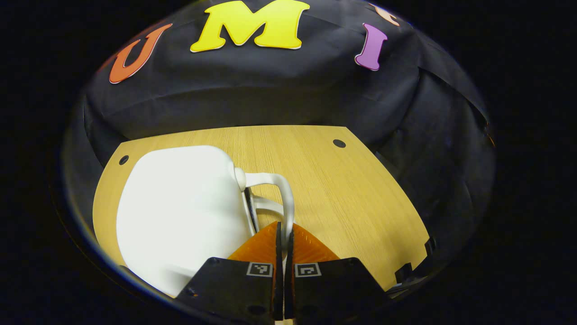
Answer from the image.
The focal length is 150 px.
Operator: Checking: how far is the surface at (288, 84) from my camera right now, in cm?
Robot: ~38.8 cm
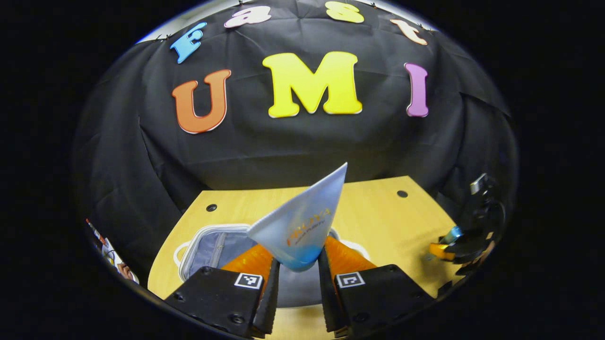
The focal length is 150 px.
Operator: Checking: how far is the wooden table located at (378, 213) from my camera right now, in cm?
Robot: ~45.2 cm
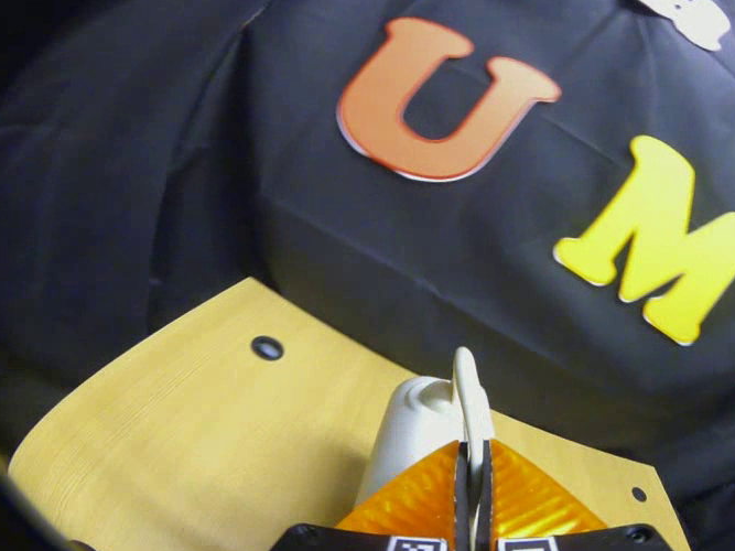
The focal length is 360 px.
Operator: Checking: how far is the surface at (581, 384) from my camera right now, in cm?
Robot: ~49.6 cm
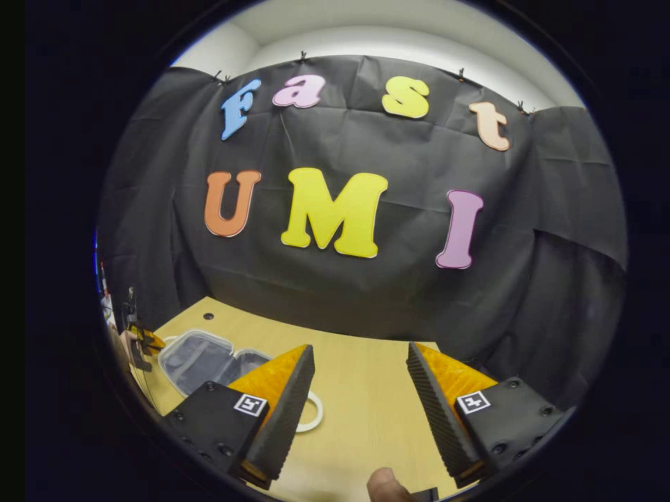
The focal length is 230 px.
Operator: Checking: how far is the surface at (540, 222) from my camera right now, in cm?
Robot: ~66.8 cm
